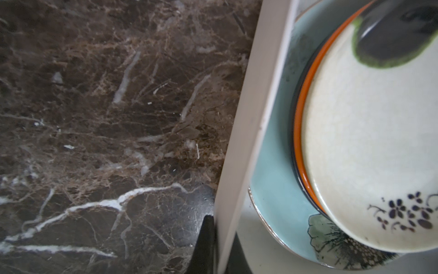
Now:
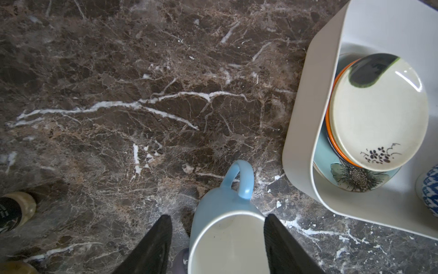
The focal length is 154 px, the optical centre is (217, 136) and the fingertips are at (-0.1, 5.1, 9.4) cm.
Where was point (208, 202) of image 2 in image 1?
out of view
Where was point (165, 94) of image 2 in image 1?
[45, 218]
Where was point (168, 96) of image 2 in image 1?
[50, 221]
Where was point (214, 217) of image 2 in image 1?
out of view
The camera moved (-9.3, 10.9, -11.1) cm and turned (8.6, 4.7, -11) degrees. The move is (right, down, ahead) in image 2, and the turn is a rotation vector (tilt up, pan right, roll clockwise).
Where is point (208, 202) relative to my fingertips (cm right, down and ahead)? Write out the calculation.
Match in image 1: out of view, so can't triangulate
Depth by eye ≈ 15.2 cm
Right of the camera ≈ -0.8 cm
Down from the camera ≈ 6.1 cm
From the fingertips = (right, down, depth) - fingertips = (-0.8, 6.1, 15.2) - (-0.1, 5.1, 9.4) = (-0.7, 1.0, 5.8) cm
Is that point where the fingertips would close? no
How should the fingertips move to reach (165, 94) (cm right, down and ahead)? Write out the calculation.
Match in image 1: (45, 218)
Lens distortion: small
Corrected for the turn = (45, 218) rotated by (-8.6, -4.7, 11) degrees = (-22, 218)
Disparity in x = -22 - 165 = -187 px
Pixels from centre = -22 - 217 = -239 px
Depth = (focal length × move right - pixels from centre × move ahead) / disparity = (154 × (-9.3) - (-239) × (-11.1)) / (-187) = (-1432.2 - 2652.9) / (-187) = -4085.1 / (-187) = 21.8 cm
Right of the camera ≈ -7.3 cm
Down from the camera ≈ -5.6 cm
From the fingertips = (right, down, depth) - fingertips = (-7.3, -5.6, 21.8) - (-0.1, 5.1, 9.4) = (-7.2, -10.7, 12.4) cm
Is that point where the fingertips would close? no
